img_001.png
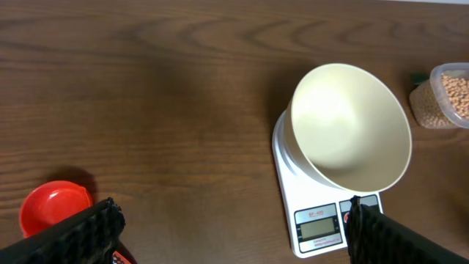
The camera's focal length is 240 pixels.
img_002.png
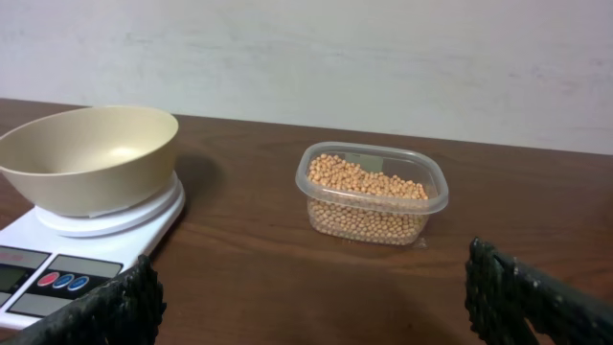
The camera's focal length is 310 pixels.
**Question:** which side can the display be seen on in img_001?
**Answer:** Right

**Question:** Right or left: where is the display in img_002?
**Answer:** Left

